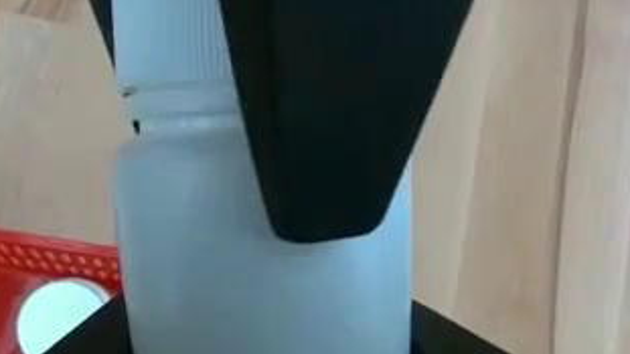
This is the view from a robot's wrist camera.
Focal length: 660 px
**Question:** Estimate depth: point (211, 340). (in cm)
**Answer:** ~7.7cm

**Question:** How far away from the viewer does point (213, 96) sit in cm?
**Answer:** ~7.6cm

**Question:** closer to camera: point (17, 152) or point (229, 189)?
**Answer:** point (229, 189)

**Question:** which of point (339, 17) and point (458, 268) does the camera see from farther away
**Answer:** point (458, 268)

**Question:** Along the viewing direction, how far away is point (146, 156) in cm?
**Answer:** ~7.8cm

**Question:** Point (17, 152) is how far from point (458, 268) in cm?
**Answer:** ~23.5cm

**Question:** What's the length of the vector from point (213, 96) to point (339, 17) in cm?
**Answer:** ~1.7cm

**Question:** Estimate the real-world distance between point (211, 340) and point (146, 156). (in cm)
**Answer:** ~2.3cm

